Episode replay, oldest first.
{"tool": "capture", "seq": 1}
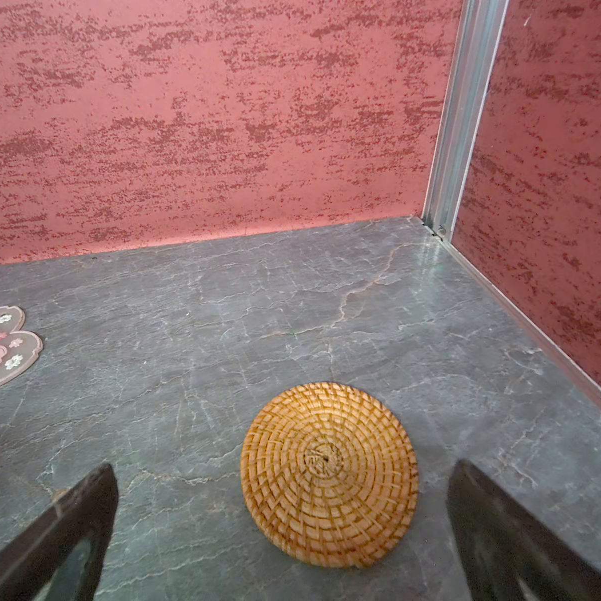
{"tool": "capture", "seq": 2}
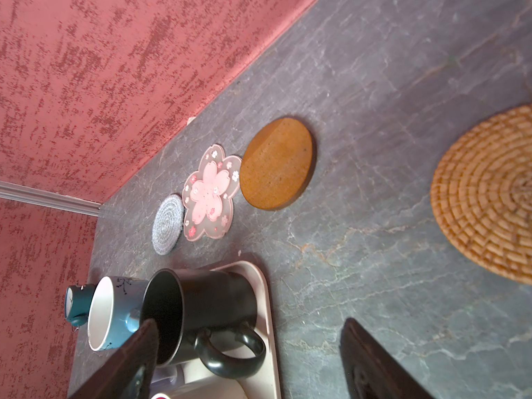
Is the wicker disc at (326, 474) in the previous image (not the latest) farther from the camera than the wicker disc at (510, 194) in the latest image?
yes

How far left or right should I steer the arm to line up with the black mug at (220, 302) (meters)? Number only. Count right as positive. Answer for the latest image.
-0.027

